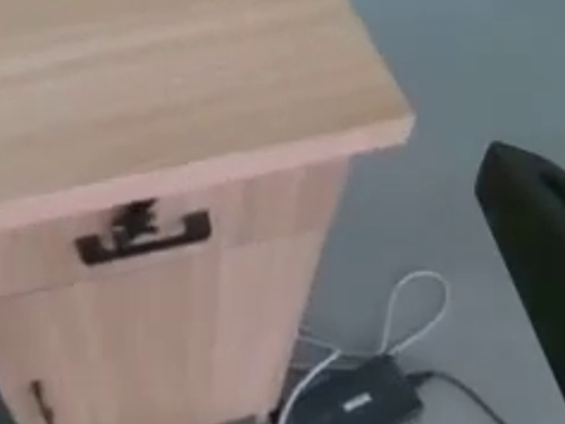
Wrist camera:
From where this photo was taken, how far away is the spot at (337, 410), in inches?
48.9 inches.

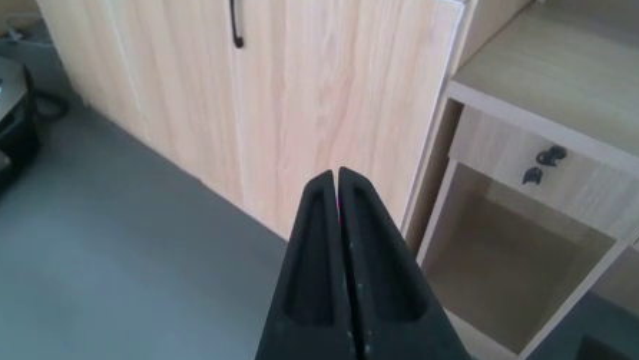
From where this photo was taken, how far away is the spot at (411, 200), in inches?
31.1 inches.

